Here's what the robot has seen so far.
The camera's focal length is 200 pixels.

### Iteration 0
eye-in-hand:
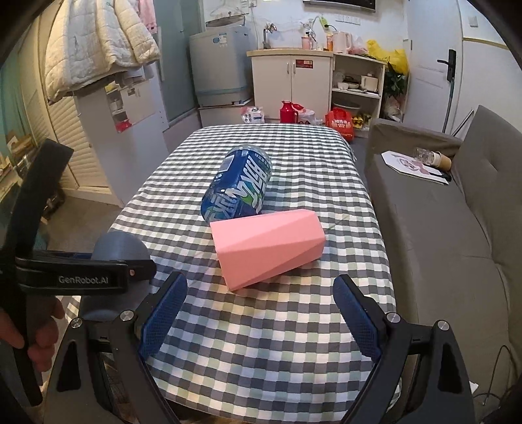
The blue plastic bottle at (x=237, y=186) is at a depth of 198 millimetres.
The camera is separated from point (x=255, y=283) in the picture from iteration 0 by 191 millimetres.
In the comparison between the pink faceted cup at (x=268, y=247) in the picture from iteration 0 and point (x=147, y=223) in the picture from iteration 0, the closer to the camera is the pink faceted cup at (x=268, y=247) in the picture from iteration 0.

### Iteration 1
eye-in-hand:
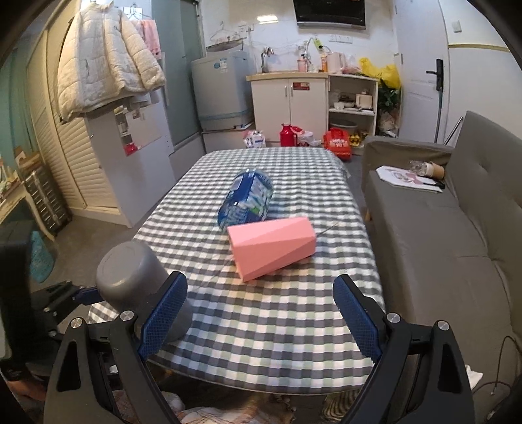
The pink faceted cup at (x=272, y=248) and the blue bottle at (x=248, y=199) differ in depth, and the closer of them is the pink faceted cup.
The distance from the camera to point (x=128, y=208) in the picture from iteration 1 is 1158 millimetres.
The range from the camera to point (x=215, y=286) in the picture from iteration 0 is 193 millimetres.
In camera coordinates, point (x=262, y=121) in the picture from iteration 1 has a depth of 1813 millimetres.
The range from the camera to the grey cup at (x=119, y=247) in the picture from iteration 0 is 151 millimetres.
